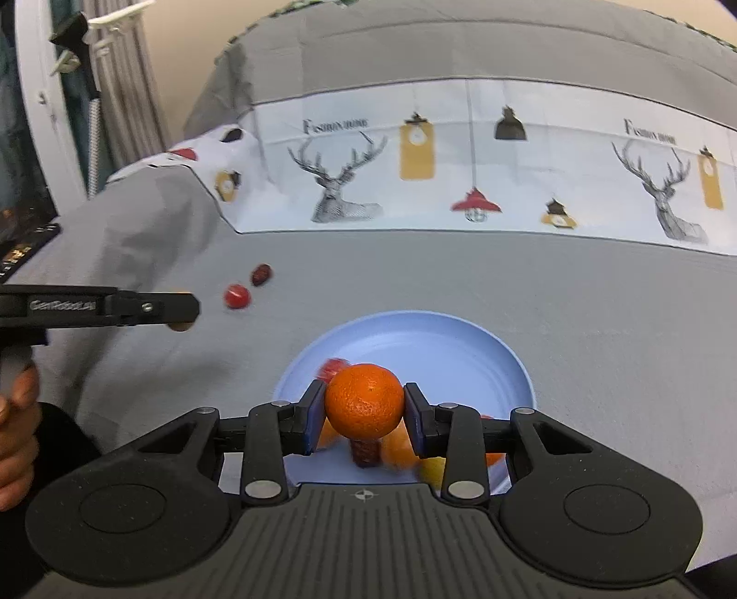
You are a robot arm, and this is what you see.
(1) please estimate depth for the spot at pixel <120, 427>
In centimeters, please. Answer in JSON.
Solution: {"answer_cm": 27.7}
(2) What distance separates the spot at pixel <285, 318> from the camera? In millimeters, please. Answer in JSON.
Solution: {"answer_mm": 388}
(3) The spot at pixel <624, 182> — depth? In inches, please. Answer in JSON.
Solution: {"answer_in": 18.0}
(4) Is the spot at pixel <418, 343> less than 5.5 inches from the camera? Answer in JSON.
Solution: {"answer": false}
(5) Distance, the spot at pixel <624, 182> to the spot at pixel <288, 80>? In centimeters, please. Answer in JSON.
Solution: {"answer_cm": 67.4}
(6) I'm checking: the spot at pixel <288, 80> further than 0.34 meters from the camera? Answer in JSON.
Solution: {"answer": true}
